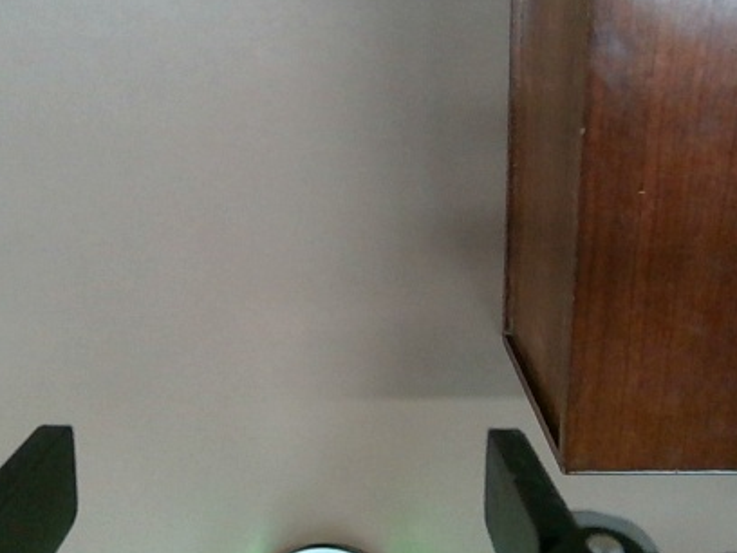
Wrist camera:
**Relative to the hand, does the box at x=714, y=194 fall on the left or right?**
Right!

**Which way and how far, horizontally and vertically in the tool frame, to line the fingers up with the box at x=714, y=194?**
The gripper should go 242 mm right and 44 mm up.

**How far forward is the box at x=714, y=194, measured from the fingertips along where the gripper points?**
Around 255 mm forward.

